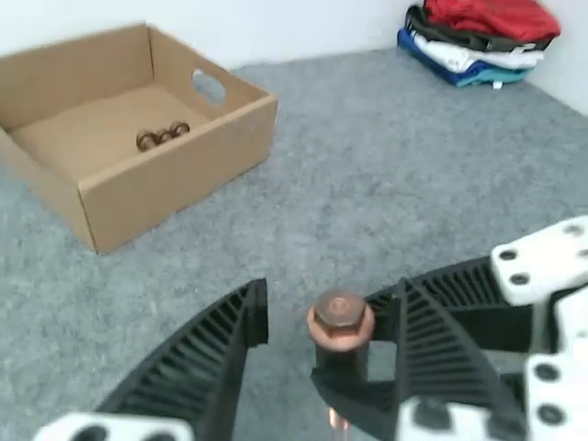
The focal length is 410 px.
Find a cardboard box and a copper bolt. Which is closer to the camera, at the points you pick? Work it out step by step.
Cardboard box: at (174, 184), depth ≈ 32.5 cm
Copper bolt: at (340, 320), depth ≈ 12.5 cm
Comparison: 12.5 < 32.5
Closer: copper bolt
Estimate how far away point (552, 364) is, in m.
0.096
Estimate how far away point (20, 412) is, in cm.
22.7
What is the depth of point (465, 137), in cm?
51.1
